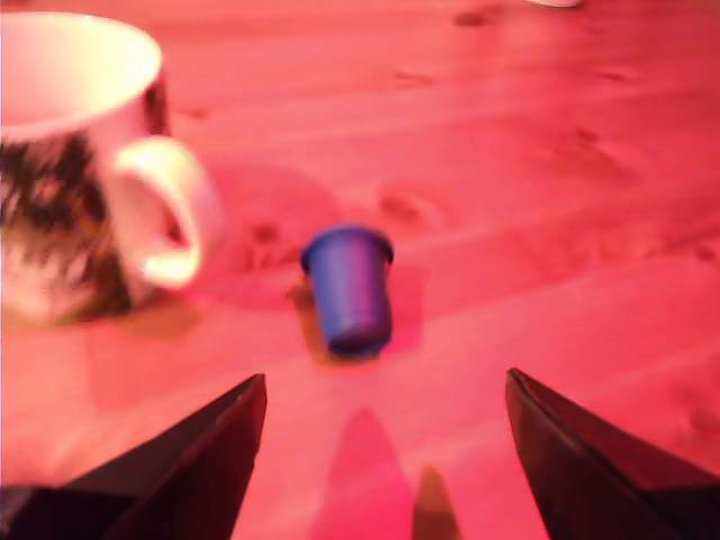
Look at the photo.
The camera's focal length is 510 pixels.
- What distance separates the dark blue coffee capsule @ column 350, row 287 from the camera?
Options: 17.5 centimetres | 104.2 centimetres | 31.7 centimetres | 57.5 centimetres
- 17.5 centimetres
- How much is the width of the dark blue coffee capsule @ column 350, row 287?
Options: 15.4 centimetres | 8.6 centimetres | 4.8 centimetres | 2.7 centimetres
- 2.7 centimetres
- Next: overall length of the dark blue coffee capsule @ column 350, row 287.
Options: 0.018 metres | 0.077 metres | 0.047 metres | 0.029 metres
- 0.047 metres
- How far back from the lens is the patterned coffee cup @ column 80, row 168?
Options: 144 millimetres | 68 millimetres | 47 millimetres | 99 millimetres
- 144 millimetres
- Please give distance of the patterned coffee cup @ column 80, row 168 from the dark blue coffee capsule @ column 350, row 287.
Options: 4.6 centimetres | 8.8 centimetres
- 8.8 centimetres
